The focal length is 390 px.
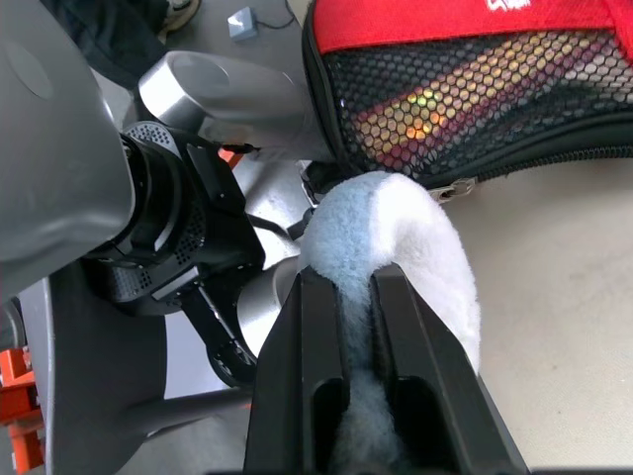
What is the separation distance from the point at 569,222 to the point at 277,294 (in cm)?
18.9

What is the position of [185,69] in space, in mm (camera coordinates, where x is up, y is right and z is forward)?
(139, -105, 321)

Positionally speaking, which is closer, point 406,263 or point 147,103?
point 406,263

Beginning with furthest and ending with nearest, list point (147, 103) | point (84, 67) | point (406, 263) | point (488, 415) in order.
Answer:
point (147, 103) → point (84, 67) → point (406, 263) → point (488, 415)

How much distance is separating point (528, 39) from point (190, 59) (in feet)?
0.86

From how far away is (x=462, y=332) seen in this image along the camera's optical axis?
102mm

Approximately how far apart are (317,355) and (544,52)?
171 mm

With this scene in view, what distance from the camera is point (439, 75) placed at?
17.3 centimetres

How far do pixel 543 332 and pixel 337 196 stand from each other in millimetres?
171

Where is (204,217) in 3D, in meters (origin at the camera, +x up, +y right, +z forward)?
(0.013, -0.068, 0.248)

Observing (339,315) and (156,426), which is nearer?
(339,315)

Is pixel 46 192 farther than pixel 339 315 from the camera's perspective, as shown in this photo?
Yes

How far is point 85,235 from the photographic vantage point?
0.505 feet

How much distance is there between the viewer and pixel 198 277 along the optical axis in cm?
26.3

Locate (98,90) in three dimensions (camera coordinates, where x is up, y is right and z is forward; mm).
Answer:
(63, -92, 166)

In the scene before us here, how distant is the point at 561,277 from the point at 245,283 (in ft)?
0.70

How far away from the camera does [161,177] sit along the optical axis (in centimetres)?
22.9

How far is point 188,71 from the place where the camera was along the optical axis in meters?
0.32

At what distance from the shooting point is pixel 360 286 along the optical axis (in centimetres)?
8.2

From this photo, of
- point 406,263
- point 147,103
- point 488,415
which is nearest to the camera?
point 488,415

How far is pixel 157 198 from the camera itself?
0.23 metres

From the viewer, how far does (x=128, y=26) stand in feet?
2.75

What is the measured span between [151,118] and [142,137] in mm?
67
